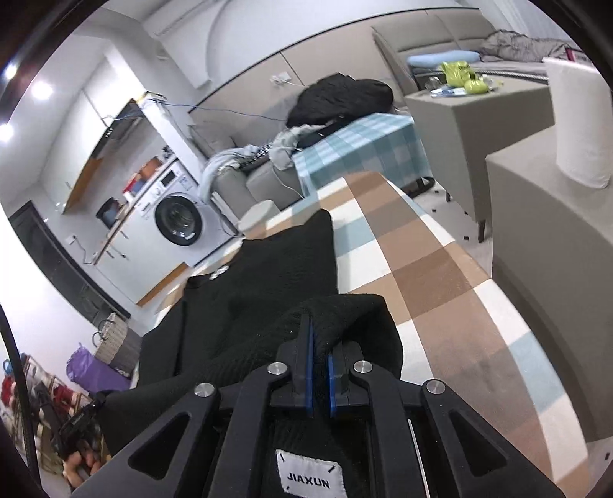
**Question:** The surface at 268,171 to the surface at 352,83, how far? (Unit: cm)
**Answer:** 84.8 centimetres

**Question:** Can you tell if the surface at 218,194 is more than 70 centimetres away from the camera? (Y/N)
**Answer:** Y

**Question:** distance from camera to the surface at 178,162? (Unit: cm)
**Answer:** 146.1 centimetres

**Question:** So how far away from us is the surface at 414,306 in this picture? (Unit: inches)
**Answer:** 7.9 inches

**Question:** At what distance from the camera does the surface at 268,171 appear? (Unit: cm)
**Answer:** 143.7 centimetres

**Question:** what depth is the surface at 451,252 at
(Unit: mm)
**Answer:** 217 millimetres

